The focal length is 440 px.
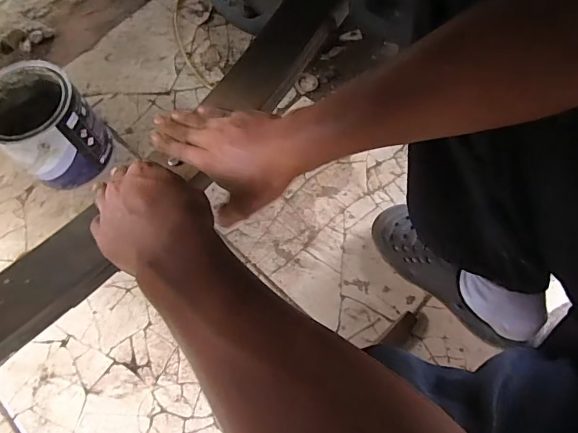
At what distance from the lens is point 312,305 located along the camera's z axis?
0.66 meters

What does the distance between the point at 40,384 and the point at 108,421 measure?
118 mm

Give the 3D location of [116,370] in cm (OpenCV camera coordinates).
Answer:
(-25.4, 22.6, 64.5)

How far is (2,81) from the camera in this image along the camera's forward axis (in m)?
0.67

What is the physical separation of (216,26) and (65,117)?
14.83 inches

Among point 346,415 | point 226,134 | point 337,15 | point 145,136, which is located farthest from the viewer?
point 145,136

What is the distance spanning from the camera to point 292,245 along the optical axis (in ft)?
2.30

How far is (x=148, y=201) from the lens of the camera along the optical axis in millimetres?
313

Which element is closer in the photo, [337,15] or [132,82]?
[337,15]

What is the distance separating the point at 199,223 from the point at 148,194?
0.167 ft

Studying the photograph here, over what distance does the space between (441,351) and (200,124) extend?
44.5 centimetres

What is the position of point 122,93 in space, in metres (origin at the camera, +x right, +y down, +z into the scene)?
(-0.314, -0.232, 0.827)

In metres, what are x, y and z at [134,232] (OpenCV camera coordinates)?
(-0.107, 0.011, 0.305)

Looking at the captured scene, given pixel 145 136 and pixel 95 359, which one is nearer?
pixel 95 359

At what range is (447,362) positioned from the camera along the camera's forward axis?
0.61 m

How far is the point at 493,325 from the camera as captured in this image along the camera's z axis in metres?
0.57

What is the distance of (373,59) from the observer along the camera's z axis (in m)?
0.85

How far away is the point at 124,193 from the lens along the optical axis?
32.5cm

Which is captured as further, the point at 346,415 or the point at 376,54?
the point at 376,54

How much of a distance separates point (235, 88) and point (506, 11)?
0.31m

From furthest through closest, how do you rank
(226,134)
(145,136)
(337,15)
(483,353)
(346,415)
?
1. (145,136)
2. (483,353)
3. (337,15)
4. (226,134)
5. (346,415)

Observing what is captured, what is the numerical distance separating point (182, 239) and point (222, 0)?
2.306ft

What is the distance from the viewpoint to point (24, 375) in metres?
0.64
